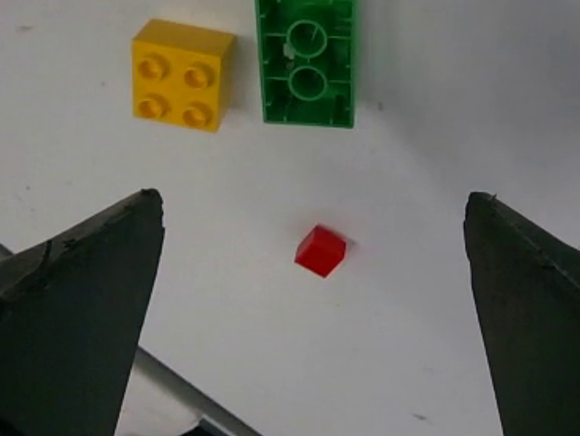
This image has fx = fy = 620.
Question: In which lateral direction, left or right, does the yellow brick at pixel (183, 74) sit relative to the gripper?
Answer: left

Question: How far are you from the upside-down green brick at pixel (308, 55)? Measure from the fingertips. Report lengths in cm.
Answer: ~6.6 cm

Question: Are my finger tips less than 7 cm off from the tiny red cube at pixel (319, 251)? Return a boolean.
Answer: false

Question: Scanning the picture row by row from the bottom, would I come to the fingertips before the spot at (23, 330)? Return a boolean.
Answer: false

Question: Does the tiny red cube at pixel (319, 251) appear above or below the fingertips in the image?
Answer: below

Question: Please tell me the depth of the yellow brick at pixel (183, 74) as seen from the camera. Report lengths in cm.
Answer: ~21.1 cm

